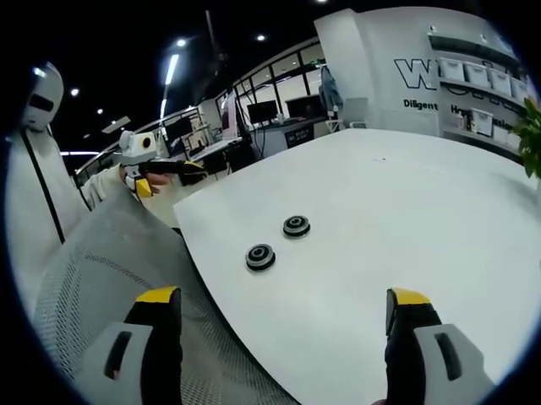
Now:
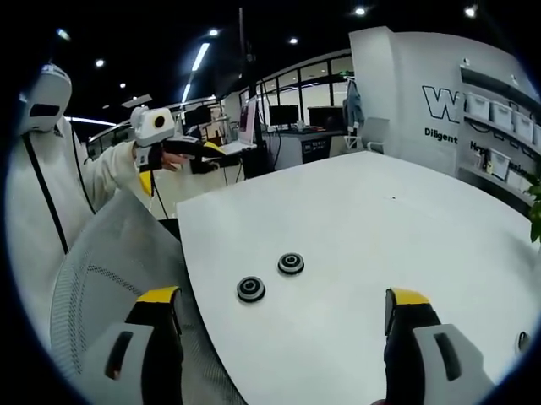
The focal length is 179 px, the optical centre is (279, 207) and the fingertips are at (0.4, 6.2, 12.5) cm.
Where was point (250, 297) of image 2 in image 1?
[259, 264]
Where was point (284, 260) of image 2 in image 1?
[288, 223]
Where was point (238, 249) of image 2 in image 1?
[240, 225]
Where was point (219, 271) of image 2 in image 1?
[224, 249]
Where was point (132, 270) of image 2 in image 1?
[132, 260]
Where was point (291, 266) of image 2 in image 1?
[296, 227]
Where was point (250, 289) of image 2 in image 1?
[259, 256]
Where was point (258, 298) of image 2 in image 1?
[268, 264]
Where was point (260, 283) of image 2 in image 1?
[269, 249]
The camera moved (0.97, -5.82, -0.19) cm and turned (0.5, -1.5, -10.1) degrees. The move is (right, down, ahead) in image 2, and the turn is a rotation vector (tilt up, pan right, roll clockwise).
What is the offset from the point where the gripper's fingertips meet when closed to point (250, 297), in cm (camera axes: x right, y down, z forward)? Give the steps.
Match in image 1: (259, 264)
Lens distortion: too large to triangulate
Depth by eye ≈ 23.4 cm
Right of the camera ≈ -4.3 cm
Down from the camera ≈ 13.0 cm
From the fingertips = (right, down, depth) − fingertips = (-4.3, 13.0, 23.4) − (0.4, 6.2, 12.5) = (-4.7, 6.8, 10.9) cm
Between the fingers? no
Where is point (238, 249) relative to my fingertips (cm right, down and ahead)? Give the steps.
Match in image 1: (240, 225)
Lens distortion: small
Corrected for the turn = (240, 225) rotated by (-0.5, 1.5, 10.1) degrees = (242, 220)
Parallax in y = 220 − 249 = -29 px
Pixels from centre = 220 − 207 = 13 px
Depth = (focal length × move down − pixels from centre × move ahead) / parallax = (179 × (-5.82) − 13 × (-0.19)) / (-29) = (-1041.78 − (-2.47)) / (-29) = -1039.31 / (-29) = 35.8 cm
Right of the camera ≈ -8.5 cm
Down from the camera ≈ 8.7 cm
From the fingertips = (right, down, depth) − fingertips = (-8.5, 8.7, 35.8) − (0.4, 6.2, 12.5) = (-8.9, 2.5, 23.3) cm
Between the fingers? no
